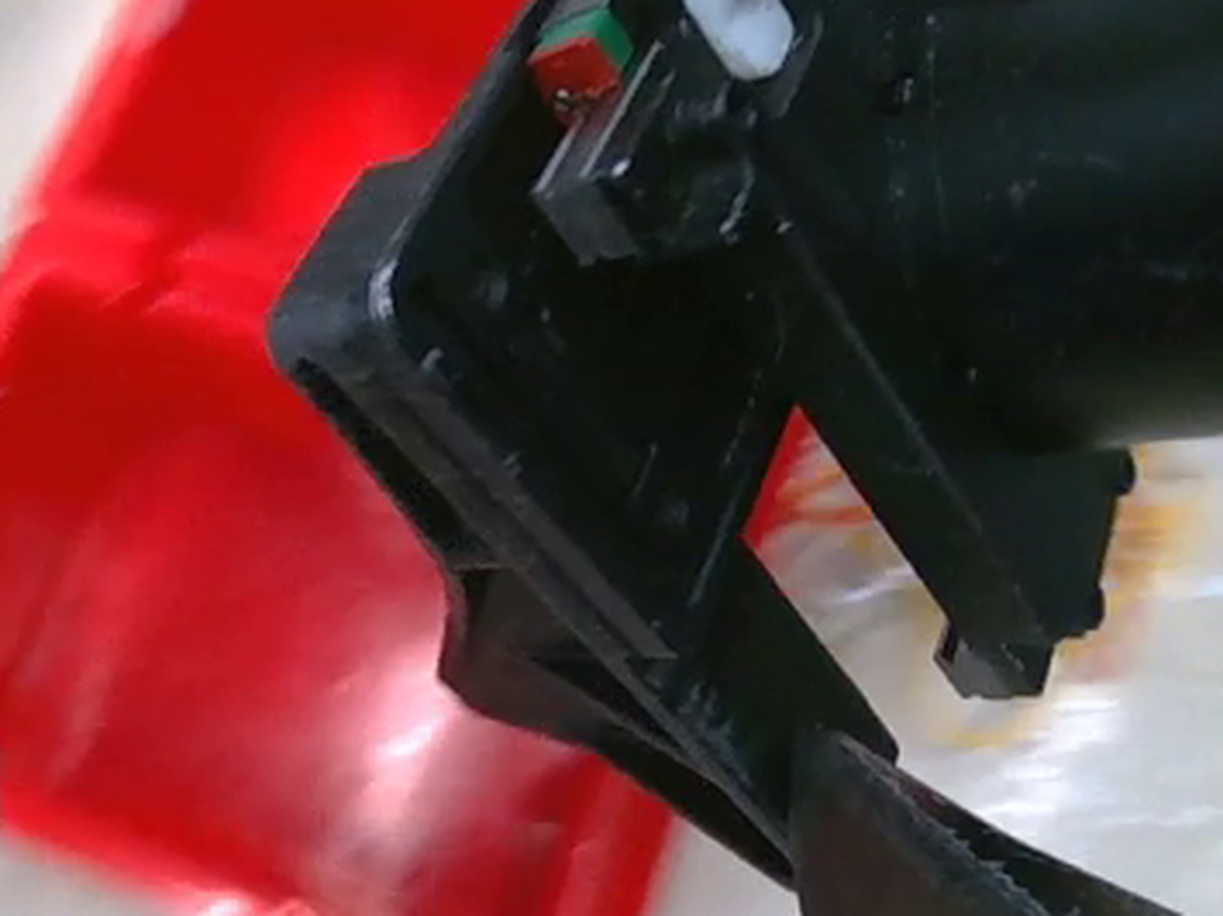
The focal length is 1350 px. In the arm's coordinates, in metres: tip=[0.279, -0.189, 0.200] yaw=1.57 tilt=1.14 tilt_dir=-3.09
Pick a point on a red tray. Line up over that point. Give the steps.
Red tray: pixel (129, 566)
Spot straight below the gripper: (483, 865)
Error right in the image ≈ -0.092 m
Error up in the image ≈ 0.076 m
Image right, in the arm's axes = (cos(yaw), sin(yaw)) = (cos(1.57), sin(1.57)) = (0.001, 1.000)
Image up, in the arm's axes = (-sin(yaw), cos(yaw)) = (-1.000, 0.001)
Move = error right × image right + error up × image up = -0.092 × (0.001, 1.000) + 0.076 × (-1.000, 0.001) = (-0.076, -0.092) m
Target = tip + move = (0.279, -0.189) + (-0.076, -0.092) = (0.203, -0.281) m
Distance to move = √((-0.076)² + (-0.092)²) = 0.119 m
Lined up to begin with (within 0.02 m)? 0.119 ≥ 0.02, so no
